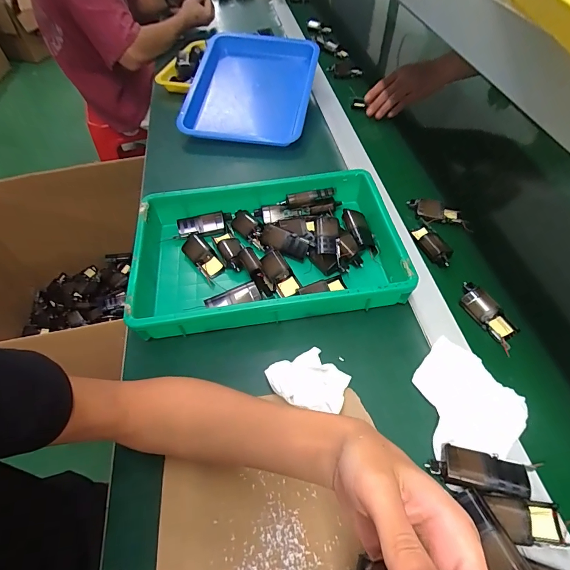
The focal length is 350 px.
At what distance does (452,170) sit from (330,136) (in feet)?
1.536

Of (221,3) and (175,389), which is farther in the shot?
(221,3)

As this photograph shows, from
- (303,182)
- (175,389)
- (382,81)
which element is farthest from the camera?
(382,81)

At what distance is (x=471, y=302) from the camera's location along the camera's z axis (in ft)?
1.600

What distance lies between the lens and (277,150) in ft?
2.435

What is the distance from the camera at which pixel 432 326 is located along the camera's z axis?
0.473 metres

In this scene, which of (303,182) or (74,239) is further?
(74,239)

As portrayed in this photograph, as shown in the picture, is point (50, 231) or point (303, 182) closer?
point (303, 182)

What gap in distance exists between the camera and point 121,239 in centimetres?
105.3

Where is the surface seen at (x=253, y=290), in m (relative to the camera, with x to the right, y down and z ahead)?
(-0.044, 0.008, 0.501)

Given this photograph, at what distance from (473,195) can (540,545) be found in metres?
0.988

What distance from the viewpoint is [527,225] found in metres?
1.069

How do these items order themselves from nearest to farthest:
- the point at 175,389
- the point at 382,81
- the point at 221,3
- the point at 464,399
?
the point at 175,389 → the point at 464,399 → the point at 382,81 → the point at 221,3

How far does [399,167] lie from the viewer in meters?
1.004

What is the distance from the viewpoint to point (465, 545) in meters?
0.172

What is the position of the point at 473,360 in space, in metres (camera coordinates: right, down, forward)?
(0.234, 0.094, 0.439)

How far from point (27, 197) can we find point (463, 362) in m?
1.055

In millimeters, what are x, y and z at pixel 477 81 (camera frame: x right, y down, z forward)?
(625, -658, 1145)

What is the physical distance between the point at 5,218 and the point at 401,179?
1.101 metres

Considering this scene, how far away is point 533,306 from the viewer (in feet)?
2.197

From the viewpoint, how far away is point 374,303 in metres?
0.480

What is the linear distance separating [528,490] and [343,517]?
17.9 centimetres

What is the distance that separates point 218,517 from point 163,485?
6.6 cm
